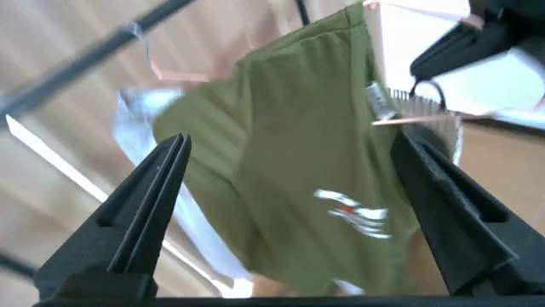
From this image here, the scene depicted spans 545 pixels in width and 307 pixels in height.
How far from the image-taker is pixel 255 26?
0.773 meters

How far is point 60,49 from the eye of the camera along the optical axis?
0.514m

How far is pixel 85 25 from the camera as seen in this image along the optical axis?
0.524m

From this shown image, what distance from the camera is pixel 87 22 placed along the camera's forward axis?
0.524 meters

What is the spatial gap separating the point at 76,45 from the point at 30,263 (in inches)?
19.09

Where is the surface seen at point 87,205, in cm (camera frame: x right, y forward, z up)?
(-42.6, 64.5, -12.1)

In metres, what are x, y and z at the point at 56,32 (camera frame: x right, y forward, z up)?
(-0.387, 0.502, 0.219)

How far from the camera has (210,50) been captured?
27.99 inches

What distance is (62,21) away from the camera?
1.644ft

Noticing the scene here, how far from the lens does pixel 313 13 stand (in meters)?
0.915

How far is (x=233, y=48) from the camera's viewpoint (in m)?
0.754

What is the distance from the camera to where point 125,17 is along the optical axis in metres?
0.562

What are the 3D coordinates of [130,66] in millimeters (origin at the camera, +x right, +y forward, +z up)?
(-301, 600, 189)
